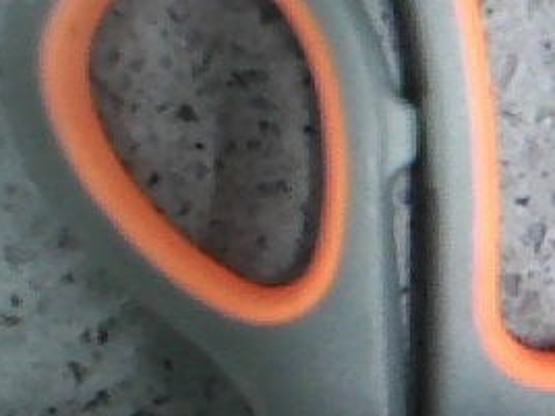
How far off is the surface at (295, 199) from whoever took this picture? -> 0.123 m
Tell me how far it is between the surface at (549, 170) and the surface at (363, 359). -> 0.034 m
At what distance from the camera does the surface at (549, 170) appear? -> 0.119 m
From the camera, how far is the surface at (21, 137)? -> 0.118 m
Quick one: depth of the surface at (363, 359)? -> 0.106 m
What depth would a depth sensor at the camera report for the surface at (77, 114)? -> 0.115 m
